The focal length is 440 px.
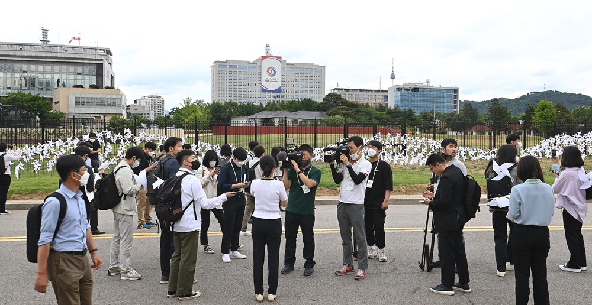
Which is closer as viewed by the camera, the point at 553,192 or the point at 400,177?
the point at 553,192

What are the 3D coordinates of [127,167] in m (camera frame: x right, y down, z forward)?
(-2.47, 0.22, 6.39)

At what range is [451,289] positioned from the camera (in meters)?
5.51

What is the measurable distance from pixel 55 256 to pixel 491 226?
8.44m

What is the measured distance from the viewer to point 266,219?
530 cm

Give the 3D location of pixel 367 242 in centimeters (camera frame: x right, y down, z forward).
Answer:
(117, 145, 707)

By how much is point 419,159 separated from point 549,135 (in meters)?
12.4

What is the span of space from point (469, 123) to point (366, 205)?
18211 millimetres

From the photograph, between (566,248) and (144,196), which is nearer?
(566,248)

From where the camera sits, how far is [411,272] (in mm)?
6391

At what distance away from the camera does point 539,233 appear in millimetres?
4652

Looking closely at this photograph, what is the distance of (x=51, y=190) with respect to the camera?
12.9 metres

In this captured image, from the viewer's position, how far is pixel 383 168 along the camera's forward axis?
680 cm

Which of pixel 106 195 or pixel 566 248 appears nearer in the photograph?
pixel 106 195

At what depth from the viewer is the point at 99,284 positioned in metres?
5.86

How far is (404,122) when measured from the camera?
22875mm

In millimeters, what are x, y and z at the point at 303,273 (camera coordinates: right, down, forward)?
(115, 1740, 6270)

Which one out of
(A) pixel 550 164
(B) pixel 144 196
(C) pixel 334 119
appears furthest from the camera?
(C) pixel 334 119

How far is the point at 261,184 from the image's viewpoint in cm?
539

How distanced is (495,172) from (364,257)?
2.35 m

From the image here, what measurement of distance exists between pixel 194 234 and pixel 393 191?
956 centimetres

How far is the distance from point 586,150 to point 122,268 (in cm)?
2624

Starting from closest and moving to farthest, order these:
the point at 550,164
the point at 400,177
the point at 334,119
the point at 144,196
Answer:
the point at 144,196
the point at 400,177
the point at 550,164
the point at 334,119
